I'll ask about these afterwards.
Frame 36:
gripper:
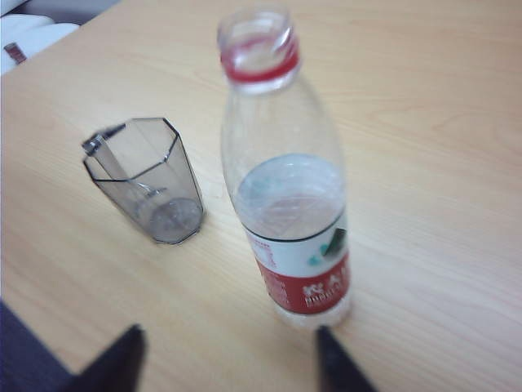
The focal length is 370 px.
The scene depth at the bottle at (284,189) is 17.0 cm.
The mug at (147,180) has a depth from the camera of 29.1 cm.
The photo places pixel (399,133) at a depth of 40.5 cm.
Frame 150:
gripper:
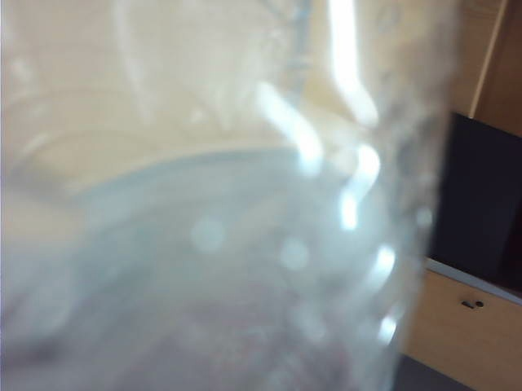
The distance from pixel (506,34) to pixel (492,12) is 27.5 cm.
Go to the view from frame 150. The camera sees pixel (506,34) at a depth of 123.5 cm.
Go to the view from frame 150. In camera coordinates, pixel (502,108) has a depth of 134.6 cm.
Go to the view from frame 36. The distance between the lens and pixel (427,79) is 45.8 cm.
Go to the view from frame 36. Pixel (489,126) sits 38.6 cm from the camera.
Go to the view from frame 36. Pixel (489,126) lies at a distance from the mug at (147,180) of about 34.3 cm.
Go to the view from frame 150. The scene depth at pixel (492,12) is 102.4 cm.
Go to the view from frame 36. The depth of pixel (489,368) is 24.3 cm.
